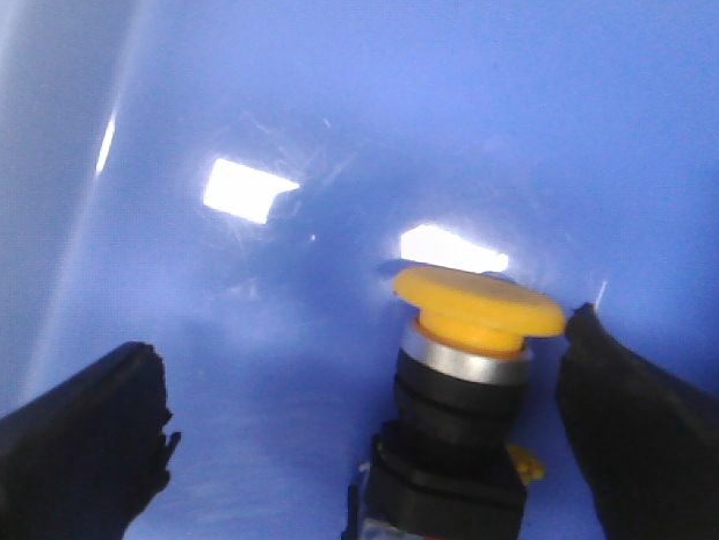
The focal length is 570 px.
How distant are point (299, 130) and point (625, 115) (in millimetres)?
85

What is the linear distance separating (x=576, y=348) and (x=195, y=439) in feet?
0.328

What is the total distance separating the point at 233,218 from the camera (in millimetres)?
150

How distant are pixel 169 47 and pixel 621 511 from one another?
0.143 metres

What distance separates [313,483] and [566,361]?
0.076 m

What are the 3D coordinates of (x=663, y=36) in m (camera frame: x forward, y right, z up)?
(0.145, 0.078, 0.060)

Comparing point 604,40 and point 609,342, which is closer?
point 609,342

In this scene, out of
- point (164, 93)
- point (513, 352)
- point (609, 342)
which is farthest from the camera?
point (164, 93)

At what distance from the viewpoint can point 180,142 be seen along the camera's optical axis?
14.8 cm

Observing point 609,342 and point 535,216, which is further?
point 535,216

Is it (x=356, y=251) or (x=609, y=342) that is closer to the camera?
(x=609, y=342)

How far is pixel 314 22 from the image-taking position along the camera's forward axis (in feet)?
0.478

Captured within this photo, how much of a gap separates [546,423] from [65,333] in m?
0.129

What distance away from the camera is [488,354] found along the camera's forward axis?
0.123 metres

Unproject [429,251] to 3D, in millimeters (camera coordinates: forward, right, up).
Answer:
(150, 19, 5)

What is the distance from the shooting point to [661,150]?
147 mm

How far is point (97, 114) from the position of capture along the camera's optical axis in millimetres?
143

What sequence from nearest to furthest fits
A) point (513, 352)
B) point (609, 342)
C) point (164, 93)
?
point (609, 342) → point (513, 352) → point (164, 93)

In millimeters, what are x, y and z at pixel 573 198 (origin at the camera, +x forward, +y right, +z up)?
(149, 56, 19)

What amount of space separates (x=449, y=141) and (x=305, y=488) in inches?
3.92

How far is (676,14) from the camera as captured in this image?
145mm

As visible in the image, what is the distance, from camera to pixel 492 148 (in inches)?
5.82

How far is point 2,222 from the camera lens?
13.0cm
